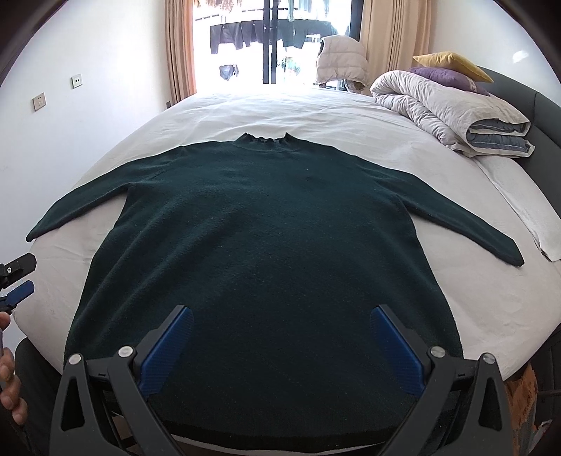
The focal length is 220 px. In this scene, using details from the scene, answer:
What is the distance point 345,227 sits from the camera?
26.8cm

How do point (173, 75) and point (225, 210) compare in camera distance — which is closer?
point (225, 210)

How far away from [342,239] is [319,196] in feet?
0.285

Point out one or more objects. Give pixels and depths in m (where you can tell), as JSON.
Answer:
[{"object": "ribbed collar", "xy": [262, 141], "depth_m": 0.431}, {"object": "bright window", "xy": [270, 39]}, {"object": "white-sheeted bed", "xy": [281, 109], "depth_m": 0.678}, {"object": "folded pale quilt", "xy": [452, 109]}]

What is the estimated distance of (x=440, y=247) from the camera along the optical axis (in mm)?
265

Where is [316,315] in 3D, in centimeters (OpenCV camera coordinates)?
(3.2, 6.6, 18.8)

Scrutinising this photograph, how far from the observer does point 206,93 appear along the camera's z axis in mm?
953

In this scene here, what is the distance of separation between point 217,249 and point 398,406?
24.6cm

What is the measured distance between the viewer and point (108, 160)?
1.333 feet

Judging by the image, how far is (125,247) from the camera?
0.728ft

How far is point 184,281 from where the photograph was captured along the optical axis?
0.663 ft

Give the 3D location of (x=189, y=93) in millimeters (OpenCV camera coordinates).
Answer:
(-966, -1571, 1701)

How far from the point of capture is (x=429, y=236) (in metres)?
0.279

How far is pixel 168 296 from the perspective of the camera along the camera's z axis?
0.189m

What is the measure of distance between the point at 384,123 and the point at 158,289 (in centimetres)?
88.9

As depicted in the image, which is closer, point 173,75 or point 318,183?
point 318,183

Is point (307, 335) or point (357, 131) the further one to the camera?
point (357, 131)

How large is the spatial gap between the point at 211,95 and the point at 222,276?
1112 millimetres
